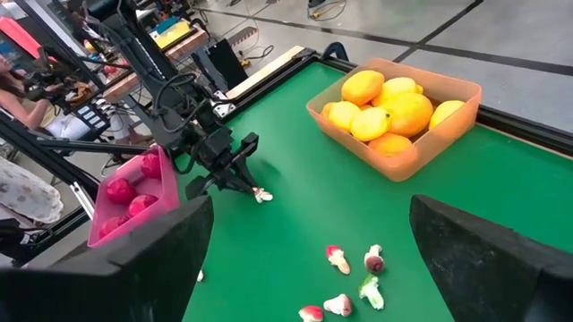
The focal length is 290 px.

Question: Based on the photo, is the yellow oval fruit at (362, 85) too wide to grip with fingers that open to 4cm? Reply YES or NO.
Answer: YES

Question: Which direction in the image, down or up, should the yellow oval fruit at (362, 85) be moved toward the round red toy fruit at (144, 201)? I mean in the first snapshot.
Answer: Down

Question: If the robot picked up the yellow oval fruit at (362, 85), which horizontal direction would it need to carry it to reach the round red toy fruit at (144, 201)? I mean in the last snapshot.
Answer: Left

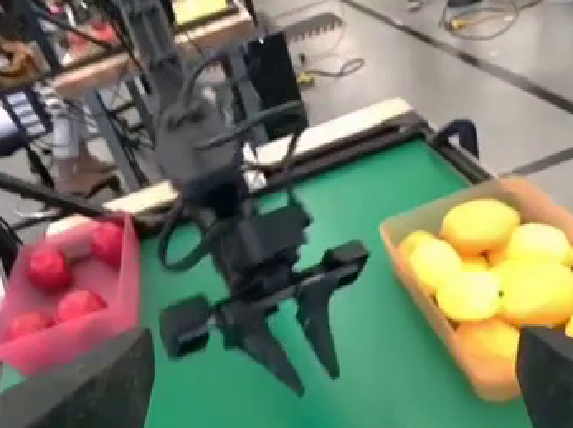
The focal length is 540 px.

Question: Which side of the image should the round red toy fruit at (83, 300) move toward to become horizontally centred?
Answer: Right

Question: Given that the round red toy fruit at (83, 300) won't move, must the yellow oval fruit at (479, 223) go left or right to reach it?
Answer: Left

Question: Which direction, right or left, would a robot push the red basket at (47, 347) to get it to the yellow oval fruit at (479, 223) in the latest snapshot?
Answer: Right

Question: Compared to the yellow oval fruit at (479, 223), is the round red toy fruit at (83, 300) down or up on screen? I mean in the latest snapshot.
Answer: Down

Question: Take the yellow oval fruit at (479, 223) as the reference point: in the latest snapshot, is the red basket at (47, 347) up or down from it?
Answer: Down

